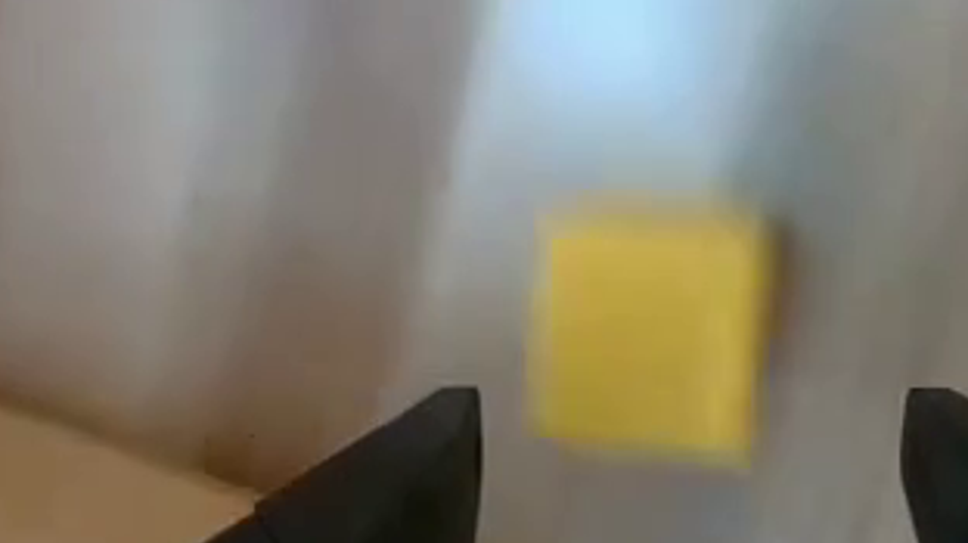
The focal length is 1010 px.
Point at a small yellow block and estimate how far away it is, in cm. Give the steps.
Location: (653, 330)
Edges: (532, 307), (766, 339)
Size in pixels = √((766 − 532)² + (339 − 307)²) = 236 px
Physical size ≈ 3.0 cm
Distance from the camera = focal length × physical size ÷ size in pixels = 1010 × 3.0 ÷ 236 = 12.8 cm
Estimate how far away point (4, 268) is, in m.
0.17
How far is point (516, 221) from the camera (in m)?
0.16
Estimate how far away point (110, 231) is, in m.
0.17
